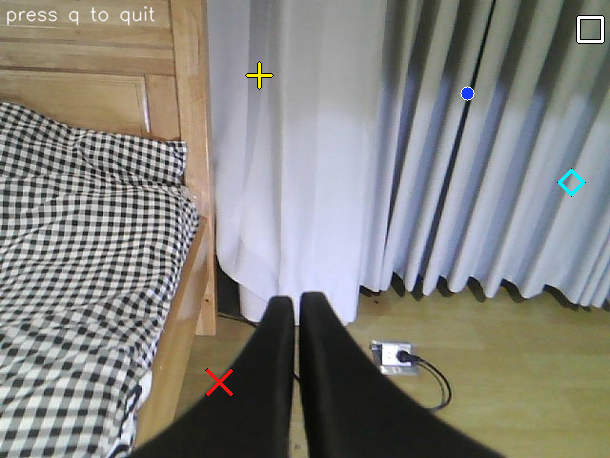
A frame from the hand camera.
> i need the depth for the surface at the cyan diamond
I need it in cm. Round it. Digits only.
135
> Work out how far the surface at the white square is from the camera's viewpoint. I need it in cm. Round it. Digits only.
114
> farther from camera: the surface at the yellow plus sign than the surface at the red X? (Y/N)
Y.
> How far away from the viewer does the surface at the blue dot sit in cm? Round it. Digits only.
122
